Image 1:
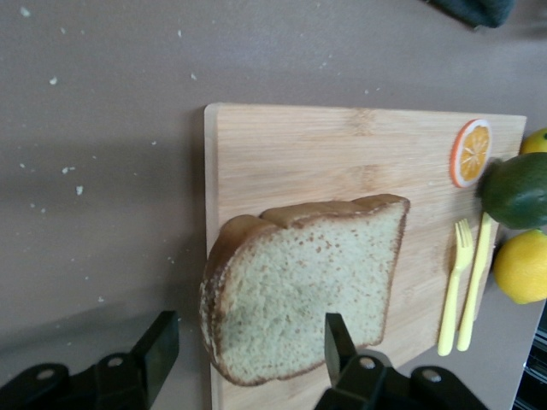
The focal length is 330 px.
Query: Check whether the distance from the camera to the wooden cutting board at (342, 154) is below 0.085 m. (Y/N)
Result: N.
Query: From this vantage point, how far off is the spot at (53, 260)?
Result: Approx. 0.147 m.
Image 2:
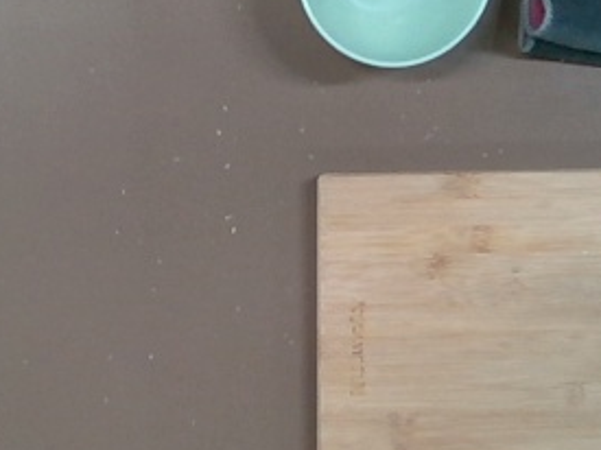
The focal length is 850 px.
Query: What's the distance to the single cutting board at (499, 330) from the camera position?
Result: Approx. 0.600 m.
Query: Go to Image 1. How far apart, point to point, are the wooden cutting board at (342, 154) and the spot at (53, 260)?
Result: Approx. 0.163 m.
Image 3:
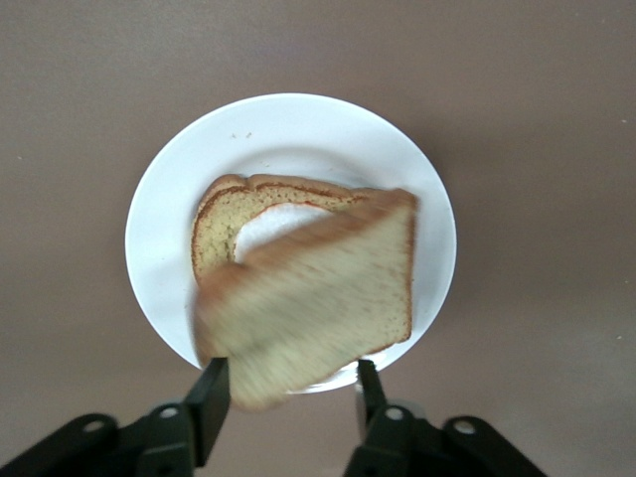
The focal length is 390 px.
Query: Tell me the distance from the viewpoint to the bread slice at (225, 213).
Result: Approx. 0.250 m.
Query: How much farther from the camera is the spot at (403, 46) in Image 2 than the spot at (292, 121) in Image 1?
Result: 0.366 m.
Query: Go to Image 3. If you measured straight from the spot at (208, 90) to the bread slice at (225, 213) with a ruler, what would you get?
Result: Approx. 0.081 m.
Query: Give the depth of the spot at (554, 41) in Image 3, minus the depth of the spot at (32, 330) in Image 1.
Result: 0.101 m.
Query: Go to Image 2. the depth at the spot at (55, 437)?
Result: Approx. 0.606 m.
